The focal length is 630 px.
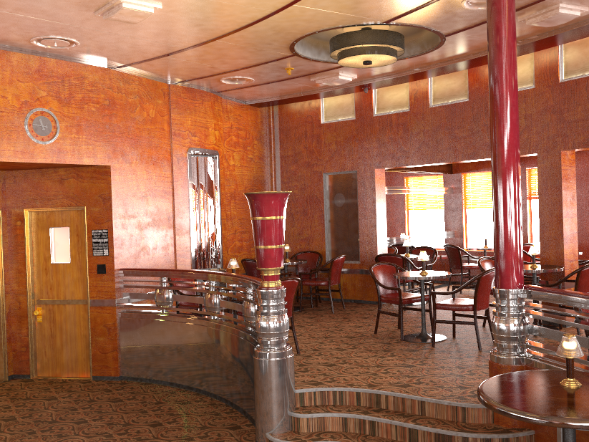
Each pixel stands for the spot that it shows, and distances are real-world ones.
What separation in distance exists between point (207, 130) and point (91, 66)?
2055mm

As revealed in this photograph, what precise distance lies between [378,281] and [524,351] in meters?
2.75

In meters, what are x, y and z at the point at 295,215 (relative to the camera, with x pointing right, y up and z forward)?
(0.01, 0.08, 10.51)

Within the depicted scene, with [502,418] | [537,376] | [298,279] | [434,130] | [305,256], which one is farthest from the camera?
[305,256]

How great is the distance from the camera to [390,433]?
475cm

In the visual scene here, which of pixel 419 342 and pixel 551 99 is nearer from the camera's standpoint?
pixel 419 342

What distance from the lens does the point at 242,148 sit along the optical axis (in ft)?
32.4

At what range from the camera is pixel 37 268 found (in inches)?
301

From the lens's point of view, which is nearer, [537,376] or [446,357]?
[537,376]

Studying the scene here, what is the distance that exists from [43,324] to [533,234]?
7743 millimetres

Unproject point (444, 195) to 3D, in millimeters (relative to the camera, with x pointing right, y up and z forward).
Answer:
(2716, 468, 11414)

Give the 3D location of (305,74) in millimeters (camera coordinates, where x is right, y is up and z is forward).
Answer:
(149, 1877, 8144)

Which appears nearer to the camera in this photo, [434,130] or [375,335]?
[375,335]

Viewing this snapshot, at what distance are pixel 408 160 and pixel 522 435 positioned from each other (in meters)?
5.30

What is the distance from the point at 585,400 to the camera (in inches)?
112

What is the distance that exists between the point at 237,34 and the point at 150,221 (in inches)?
109

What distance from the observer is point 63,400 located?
6.63 m

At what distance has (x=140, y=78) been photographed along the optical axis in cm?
779

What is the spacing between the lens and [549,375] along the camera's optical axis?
10.8 ft

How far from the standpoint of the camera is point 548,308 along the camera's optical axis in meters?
4.30

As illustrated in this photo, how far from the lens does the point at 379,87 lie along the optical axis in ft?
29.2

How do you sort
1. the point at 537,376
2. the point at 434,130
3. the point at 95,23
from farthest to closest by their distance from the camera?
the point at 434,130, the point at 95,23, the point at 537,376

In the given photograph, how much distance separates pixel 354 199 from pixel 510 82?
17.8ft
